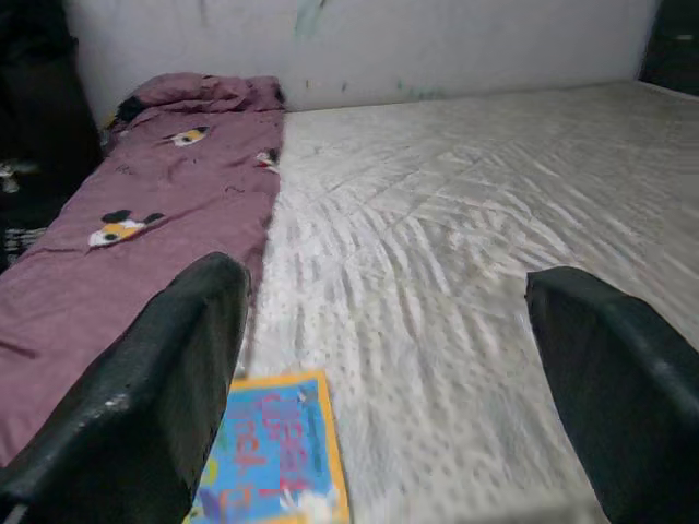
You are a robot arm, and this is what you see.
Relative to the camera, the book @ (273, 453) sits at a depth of 42.3 cm.
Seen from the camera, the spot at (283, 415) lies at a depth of 45.6 cm.
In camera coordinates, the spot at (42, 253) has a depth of 76.5 cm.
